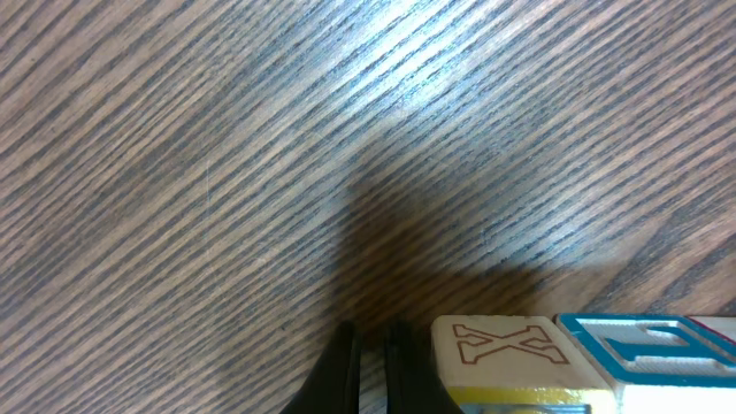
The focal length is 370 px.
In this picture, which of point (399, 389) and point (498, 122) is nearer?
point (399, 389)

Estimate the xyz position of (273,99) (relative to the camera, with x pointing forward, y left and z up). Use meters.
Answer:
(0.092, 0.024, 0.027)

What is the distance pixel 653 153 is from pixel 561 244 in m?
0.029

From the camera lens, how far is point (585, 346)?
0.081 meters

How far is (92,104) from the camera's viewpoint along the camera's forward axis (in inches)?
3.83

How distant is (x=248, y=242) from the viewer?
97mm

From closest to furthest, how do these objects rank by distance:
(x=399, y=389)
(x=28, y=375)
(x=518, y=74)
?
(x=399, y=389) → (x=518, y=74) → (x=28, y=375)

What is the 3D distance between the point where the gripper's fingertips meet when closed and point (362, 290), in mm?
13

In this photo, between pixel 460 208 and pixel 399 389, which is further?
pixel 460 208

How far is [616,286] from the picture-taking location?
0.291 ft

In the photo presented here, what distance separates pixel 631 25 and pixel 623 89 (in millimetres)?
14

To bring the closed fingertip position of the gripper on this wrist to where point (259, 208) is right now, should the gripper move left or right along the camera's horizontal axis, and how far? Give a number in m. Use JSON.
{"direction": "left", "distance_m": 0.027}

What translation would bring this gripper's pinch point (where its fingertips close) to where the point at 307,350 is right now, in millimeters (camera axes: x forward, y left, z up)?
(4, 16, -4)

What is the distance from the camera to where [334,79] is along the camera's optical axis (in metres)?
0.090

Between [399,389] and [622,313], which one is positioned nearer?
[399,389]

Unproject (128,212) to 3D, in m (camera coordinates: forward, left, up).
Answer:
(0.100, 0.065, -0.001)

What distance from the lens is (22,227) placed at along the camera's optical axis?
104 mm

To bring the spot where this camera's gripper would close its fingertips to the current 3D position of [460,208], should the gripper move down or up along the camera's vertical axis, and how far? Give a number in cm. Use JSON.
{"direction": "up", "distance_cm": 3.4}

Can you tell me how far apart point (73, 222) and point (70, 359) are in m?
0.041

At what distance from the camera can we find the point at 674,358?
3.00 inches

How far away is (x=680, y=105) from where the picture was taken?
82 millimetres

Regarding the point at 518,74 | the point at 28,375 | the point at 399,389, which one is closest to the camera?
the point at 399,389

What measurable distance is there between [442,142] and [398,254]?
2.9 centimetres

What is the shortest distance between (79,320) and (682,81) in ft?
0.543

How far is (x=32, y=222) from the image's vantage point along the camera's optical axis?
0.103m

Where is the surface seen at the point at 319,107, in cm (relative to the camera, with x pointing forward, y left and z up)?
(9.1, 1.2, 2.5)

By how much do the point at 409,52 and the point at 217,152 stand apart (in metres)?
0.054
